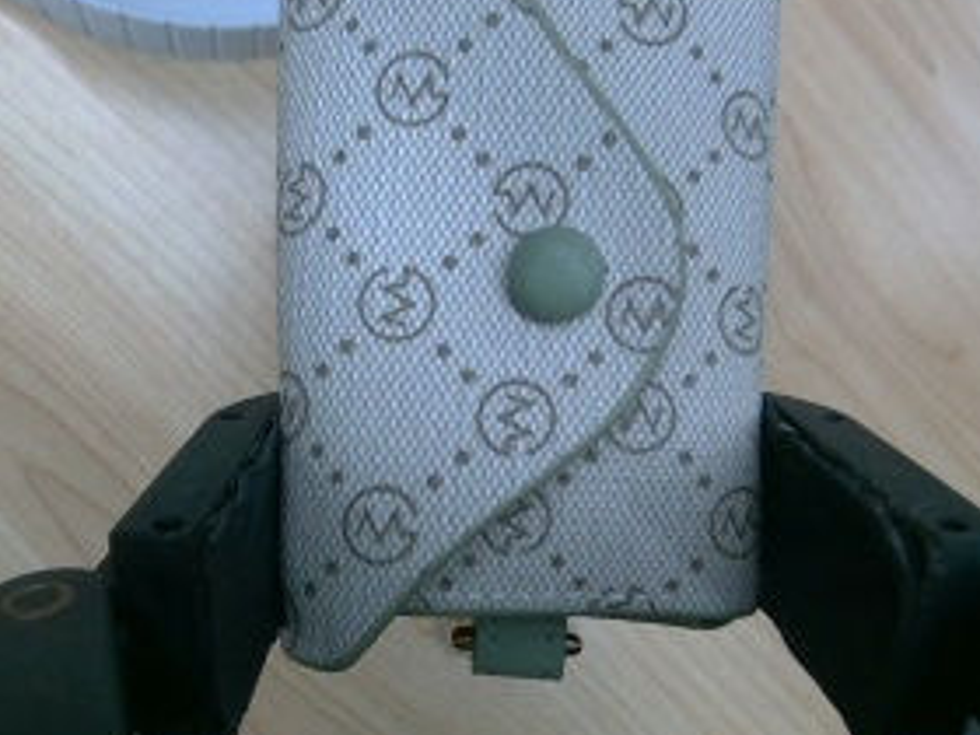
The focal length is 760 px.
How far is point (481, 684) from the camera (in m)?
0.20
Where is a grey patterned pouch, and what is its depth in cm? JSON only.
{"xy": [526, 113], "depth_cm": 8.2}
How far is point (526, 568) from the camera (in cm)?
8.5
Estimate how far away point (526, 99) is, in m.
0.08
